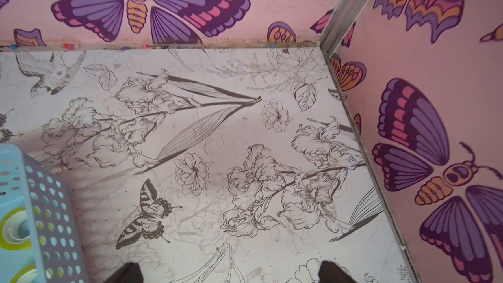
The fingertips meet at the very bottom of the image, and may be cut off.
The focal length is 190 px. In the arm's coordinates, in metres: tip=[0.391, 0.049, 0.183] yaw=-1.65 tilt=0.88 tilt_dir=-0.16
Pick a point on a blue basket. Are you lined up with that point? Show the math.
Blue basket: pixel (7, 182)
Going straight down, the gripper lands at: (217, 263)
Gap right in the picture ~ -0.255 m
Gap up in the picture ~ 0.080 m
Picture right, in the arm's axes = (cos(yaw), sin(yaw)) = (cos(-1.65), sin(-1.65)) = (-0.079, -0.997)
Picture up, in the arm's axes = (-sin(yaw), cos(yaw)) = (0.997, -0.079)
Move = gap right * picture right + gap up * picture up = -0.255 * (-0.079, -0.997) + 0.080 * (0.997, -0.079) = (0.100, 0.248) m
Goal = tip + move = (0.391, 0.049) + (0.100, 0.248) = (0.491, 0.297) m
Distance to move = sqrt(0.100**2 + 0.248**2) = 0.267 m
Lined up (within 0.02 m)? 0.267 >= 0.02, so no
